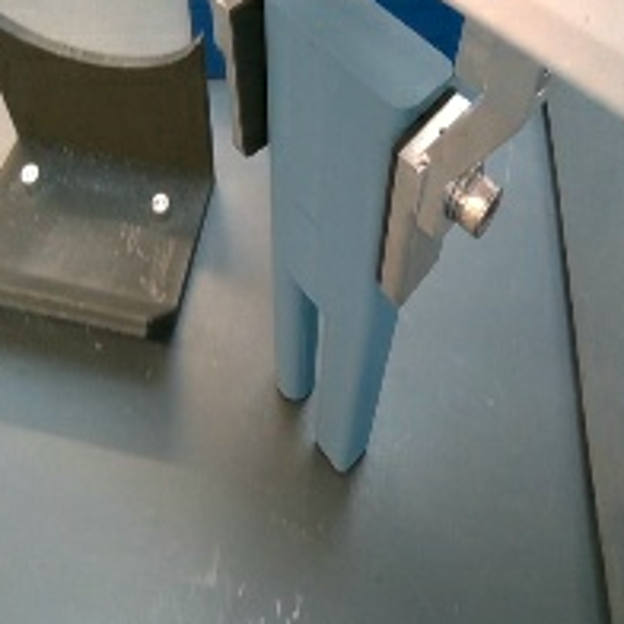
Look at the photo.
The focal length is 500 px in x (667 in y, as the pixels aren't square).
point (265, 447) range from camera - 229 mm
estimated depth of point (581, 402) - 253 mm
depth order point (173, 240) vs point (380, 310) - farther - Point (173, 240)
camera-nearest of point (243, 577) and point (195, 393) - Point (243, 577)
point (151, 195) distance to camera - 278 mm
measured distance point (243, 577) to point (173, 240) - 135 mm
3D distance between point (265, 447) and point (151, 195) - 128 mm
